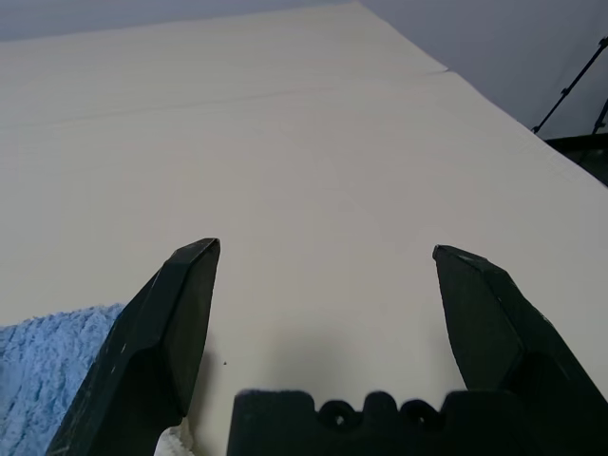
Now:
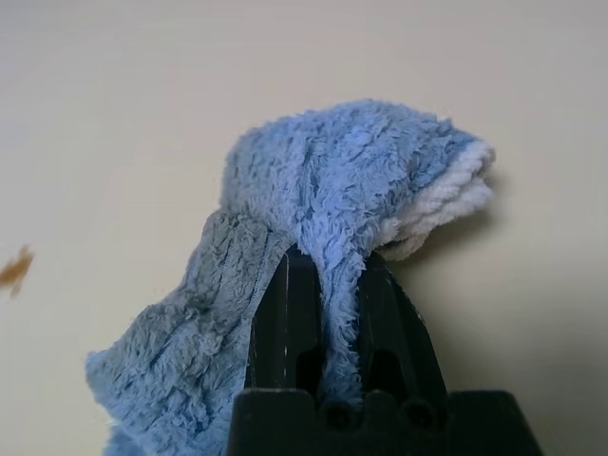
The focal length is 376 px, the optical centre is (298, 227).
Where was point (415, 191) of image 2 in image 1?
out of view
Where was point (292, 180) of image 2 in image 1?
out of view
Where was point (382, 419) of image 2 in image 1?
on the gripper
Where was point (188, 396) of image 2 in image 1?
out of view
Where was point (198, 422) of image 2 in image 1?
out of view
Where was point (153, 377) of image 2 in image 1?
out of view
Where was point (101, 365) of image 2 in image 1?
out of view
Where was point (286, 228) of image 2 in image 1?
out of view
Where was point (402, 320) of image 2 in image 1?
on the gripper
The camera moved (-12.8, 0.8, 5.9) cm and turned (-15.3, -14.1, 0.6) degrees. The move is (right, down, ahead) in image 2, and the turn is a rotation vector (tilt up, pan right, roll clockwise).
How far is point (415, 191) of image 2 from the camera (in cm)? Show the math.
Same point in image 1: out of view, so can't triangulate
Depth ≈ 11.6 cm
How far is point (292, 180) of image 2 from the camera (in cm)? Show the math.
Same point in image 1: out of view, so can't triangulate
Depth ≈ 11.4 cm
